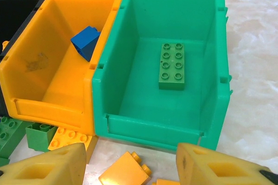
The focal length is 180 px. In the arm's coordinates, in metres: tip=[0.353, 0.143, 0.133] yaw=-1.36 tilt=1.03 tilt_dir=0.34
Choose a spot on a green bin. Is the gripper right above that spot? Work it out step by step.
Green bin: pixel (167, 128)
Going straight down, the gripper lands at: (151, 173)
Gap right in the picture ~ 0.020 m
Gap up in the picture ~ 0.037 m
Picture right, in the arm's axes = (cos(yaw), sin(yaw)) = (cos(-1.36), sin(-1.36)) = (0.209, -0.978)
Picture up, in the arm's axes = (-sin(yaw), cos(yaw)) = (0.978, 0.209)
Move = gap right * picture right + gap up * picture up = 0.020 * (0.209, -0.978) + 0.037 * (0.978, 0.209) = (0.040, -0.012) m
Goal = tip + move = (0.353, 0.143) + (0.040, -0.012) = (0.393, 0.131) m
Distance to move = sqrt(0.040**2 + (-0.012)**2) = 0.042 m
Lined up (within 0.02 m)? 0.042 >= 0.02, so no
